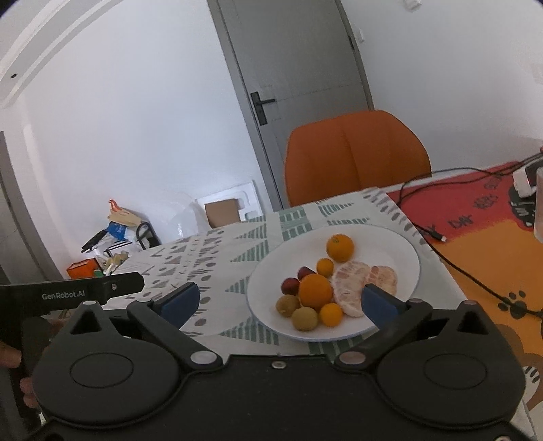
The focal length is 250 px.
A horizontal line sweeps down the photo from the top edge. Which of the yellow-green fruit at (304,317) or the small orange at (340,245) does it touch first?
the small orange
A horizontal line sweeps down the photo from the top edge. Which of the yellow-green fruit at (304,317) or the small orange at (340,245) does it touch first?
the small orange
